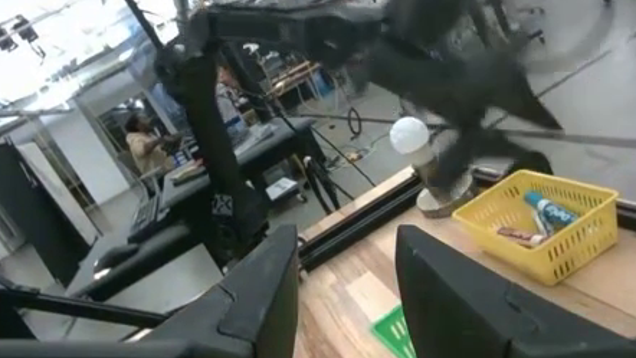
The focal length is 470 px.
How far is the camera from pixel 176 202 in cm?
119.3

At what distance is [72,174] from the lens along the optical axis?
13.654 feet

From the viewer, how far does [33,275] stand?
396.1 cm

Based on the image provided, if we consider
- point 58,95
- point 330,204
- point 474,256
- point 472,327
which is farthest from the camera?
point 58,95

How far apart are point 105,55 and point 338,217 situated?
3876 mm

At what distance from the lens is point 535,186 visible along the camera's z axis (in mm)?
581

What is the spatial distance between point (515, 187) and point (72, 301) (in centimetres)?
64.9

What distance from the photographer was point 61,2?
384.2 cm

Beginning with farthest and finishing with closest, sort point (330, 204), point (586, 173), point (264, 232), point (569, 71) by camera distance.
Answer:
point (569, 71) → point (586, 173) → point (330, 204) → point (264, 232)

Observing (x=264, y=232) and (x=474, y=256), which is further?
(x=264, y=232)

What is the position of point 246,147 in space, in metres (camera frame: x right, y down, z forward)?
(-0.207, -0.092, 1.340)

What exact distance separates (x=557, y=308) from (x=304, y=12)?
0.484 meters

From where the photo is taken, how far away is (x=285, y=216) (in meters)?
3.517

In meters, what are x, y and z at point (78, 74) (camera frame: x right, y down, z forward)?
(-2.128, -0.932, 4.012)

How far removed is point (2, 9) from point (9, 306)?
409.3 centimetres

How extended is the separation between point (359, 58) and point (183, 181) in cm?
93.8

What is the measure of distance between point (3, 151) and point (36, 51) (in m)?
0.932

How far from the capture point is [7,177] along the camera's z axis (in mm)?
3623

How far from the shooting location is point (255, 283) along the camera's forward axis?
0.075 m

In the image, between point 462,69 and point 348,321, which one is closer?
point 462,69

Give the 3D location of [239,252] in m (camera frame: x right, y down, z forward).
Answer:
(-0.123, 0.114, 0.728)

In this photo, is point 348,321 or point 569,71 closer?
point 348,321

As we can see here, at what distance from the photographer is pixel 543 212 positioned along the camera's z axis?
21.51 inches
